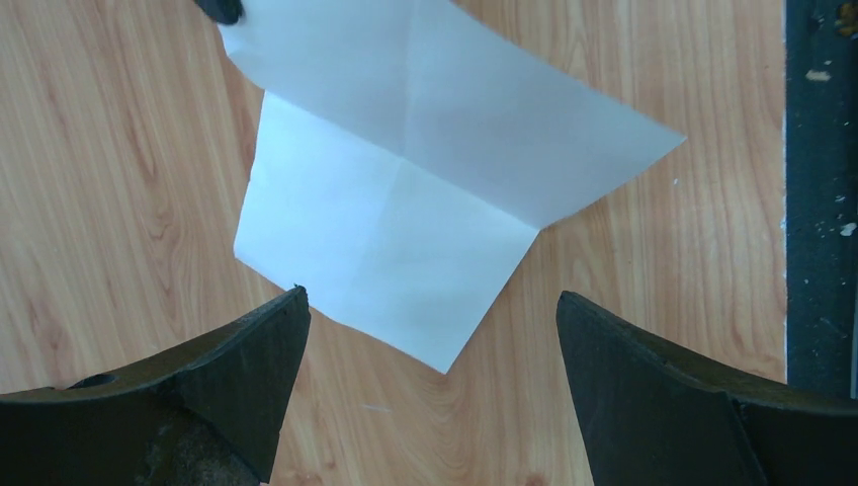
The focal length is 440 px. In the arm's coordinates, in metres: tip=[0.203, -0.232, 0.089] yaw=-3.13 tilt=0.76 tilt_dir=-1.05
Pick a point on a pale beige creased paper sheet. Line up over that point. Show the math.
Pale beige creased paper sheet: at (405, 192)
Spot straight below the gripper: (498, 248)
Offset right in the picture ≈ -0.051 m
Offset up in the picture ≈ 0.025 m
Picture right, in the arm's axes = (cos(yaw), sin(yaw)) = (cos(-3.13), sin(-3.13)) = (-1.000, -0.012)
Picture up, in the arm's axes = (-sin(yaw), cos(yaw)) = (0.012, -1.000)
Move = offset right × picture right + offset up × picture up = -0.051 × (-1.000, -0.012) + 0.025 × (0.012, -1.000) = (0.051, -0.024) m
Goal = tip + move = (0.203, -0.232) + (0.051, -0.024) = (0.254, -0.256) m
Length of the move = √(0.051² + (-0.024)²) = 0.056 m
Already lined up (within 0.02 m)? 0.056 ≥ 0.02, so no
